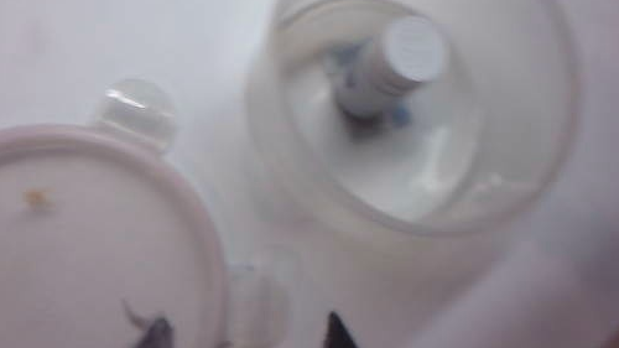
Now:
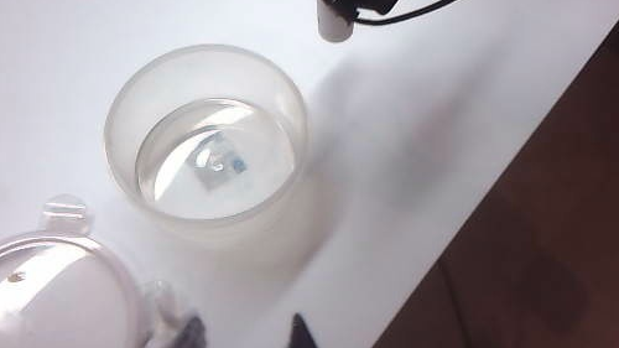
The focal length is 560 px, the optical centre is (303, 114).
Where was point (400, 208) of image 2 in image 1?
[602, 251]
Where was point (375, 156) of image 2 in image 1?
[586, 166]
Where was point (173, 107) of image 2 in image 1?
out of view
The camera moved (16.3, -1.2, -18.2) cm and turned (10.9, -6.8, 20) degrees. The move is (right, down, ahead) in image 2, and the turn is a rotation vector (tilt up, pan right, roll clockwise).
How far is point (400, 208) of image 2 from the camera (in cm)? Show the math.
Match in image 1: (602, 251)
Lens distortion: small
With the camera's turn undone = (602, 251) rotated by (-10.9, 6.8, -20) degrees = (765, 243)
Parallax in x = 765 - 400 = 365 px
Pixels from centre = 765 - 303 = 462 px
Depth = (focal length * move right - pixels from centre * move ahead) / parallax = (560 * 16.3 - 462 * (-18.2)) / 365 = (9128 - (-8408.4)) / 365 = 17536.4 / 365 = 48.0 cm
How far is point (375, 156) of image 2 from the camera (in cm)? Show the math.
Match in image 1: (586, 166)
Lens distortion: small
With the camera's turn undone = (586, 166) rotated by (-10.9, 6.8, -20) degrees = (701, 159)
Parallax in x = 701 - 375 = 326 px
Pixels from centre = 701 - 303 = 398 px
Depth = (focal length * move right - pixels from centre * move ahead) / parallax = (560 * 16.3 - 398 * (-18.2)) / 326 = (9128 - (-7243.6)) / 326 = 16371.6 / 326 = 50.2 cm
